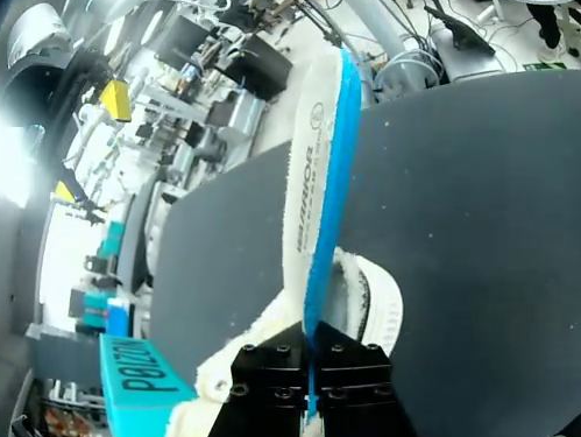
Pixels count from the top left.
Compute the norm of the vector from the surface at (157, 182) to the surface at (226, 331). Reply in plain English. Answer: A straight line from the surface at (157, 182) to the surface at (226, 331) would be 113.5 cm long.
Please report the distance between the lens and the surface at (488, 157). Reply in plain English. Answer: The z-distance from the camera to the surface at (488, 157) is 13.6 cm.
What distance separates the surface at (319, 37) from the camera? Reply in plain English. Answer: The distance between the lens and the surface at (319, 37) is 200.4 cm.
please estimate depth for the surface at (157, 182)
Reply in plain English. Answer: The camera is separated from the surface at (157, 182) by 117.8 cm.
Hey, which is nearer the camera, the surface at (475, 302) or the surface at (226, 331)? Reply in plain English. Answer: Between the surface at (475, 302) and the surface at (226, 331), the one that comes first in depth is the surface at (475, 302).
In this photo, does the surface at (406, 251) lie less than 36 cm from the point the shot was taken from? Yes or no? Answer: yes
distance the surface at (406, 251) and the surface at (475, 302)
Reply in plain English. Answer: The real-world distance between the surface at (406, 251) and the surface at (475, 302) is approximately 6.5 cm.
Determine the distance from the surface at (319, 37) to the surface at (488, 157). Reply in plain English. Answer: Measured in 3D, the distance from the surface at (319, 37) to the surface at (488, 157) is 259.6 cm.
